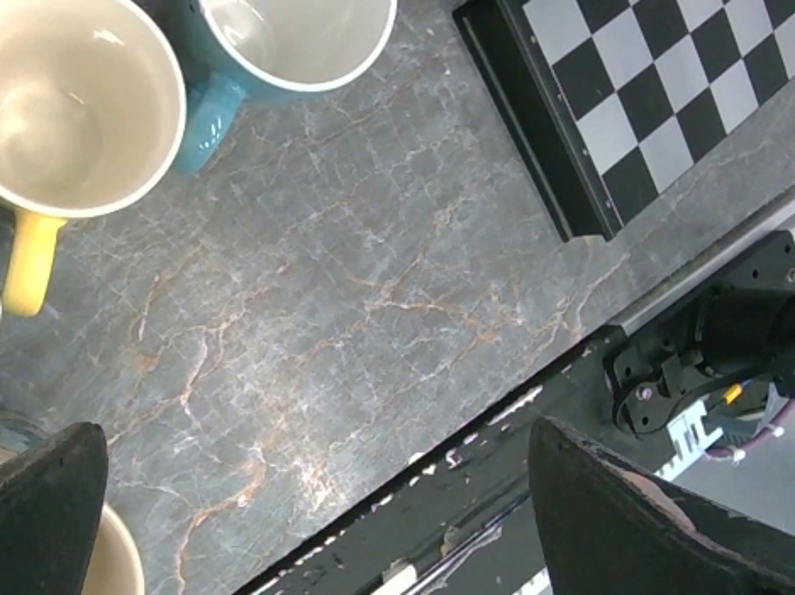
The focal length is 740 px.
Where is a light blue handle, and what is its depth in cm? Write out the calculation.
Pixel: (214, 99)
Endpoints: (177, 171), (226, 78)
Span in pixels = √((226 − 177)² + (171 − 78)²) = 105 px
Physical span ≈ 4.0 cm
Distance from the camera = focal length × physical span ÷ span in pixels = 740 × 4.0 ÷ 105 = 28.2 cm
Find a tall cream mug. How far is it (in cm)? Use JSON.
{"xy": [60, 77], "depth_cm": 31.1}
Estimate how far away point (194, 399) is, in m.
0.381
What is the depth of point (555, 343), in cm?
47.7
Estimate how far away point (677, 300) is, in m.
0.515
